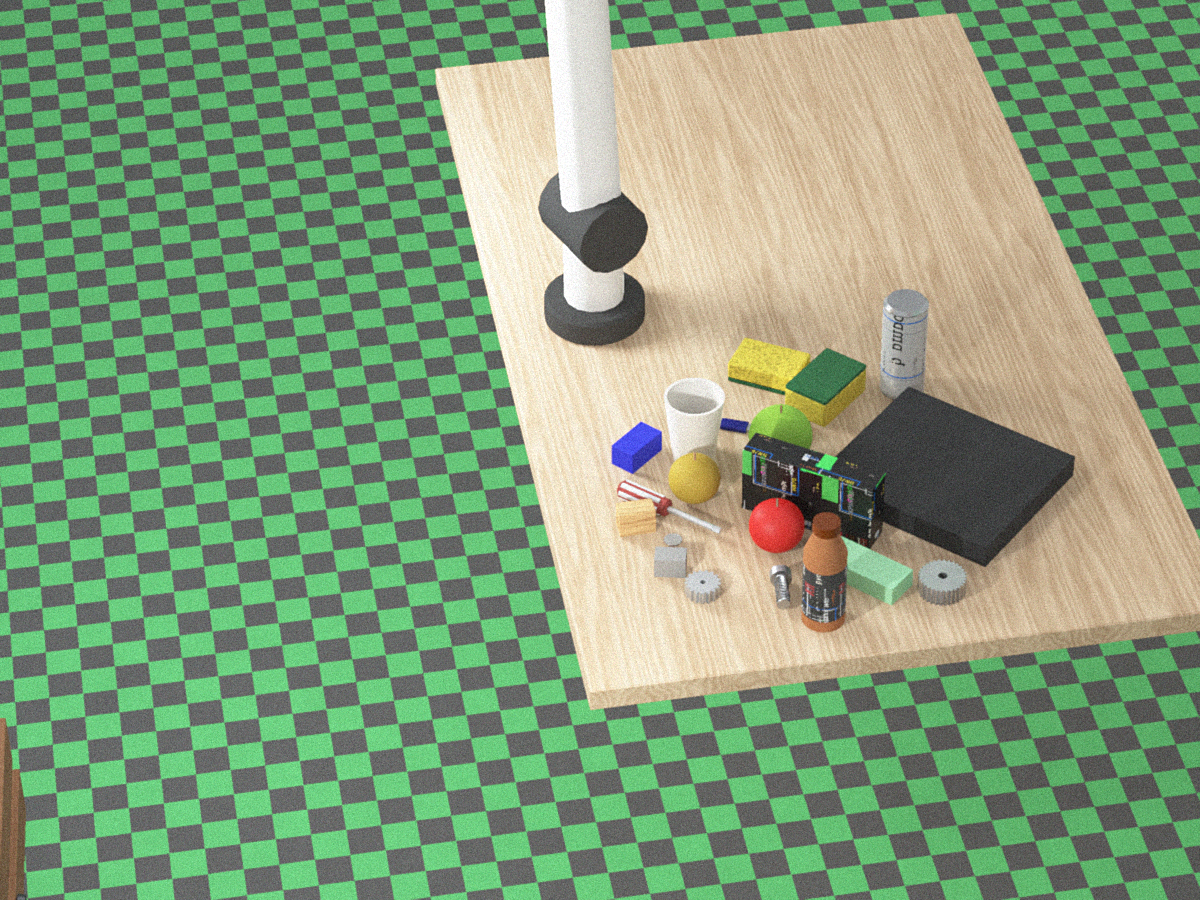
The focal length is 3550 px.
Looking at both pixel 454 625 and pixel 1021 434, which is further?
pixel 454 625

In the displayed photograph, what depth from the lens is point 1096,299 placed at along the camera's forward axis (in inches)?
229.94

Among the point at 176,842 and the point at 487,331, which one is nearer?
the point at 176,842

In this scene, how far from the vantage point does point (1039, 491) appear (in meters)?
4.041

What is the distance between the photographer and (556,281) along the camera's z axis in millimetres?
4353

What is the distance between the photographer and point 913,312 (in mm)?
4133

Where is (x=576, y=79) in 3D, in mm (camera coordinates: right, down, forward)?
(-27, -426, 4084)

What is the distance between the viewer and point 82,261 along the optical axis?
19.556 feet

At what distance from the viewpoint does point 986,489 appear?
4045mm

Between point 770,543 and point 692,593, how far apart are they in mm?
110

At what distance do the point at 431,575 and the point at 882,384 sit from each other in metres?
1.293

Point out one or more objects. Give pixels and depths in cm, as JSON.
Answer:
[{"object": "block", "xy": [636, 517], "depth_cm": 402.1}, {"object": "can", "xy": [903, 342], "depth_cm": 415.6}]

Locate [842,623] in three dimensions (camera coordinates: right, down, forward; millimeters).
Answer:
(268, 191, 3915)

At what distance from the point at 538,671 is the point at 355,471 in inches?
21.39

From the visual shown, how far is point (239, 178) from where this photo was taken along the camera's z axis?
6141 millimetres

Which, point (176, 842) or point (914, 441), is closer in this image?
point (914, 441)

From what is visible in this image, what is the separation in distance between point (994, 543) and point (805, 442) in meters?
0.261

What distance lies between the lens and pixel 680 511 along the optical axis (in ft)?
13.274
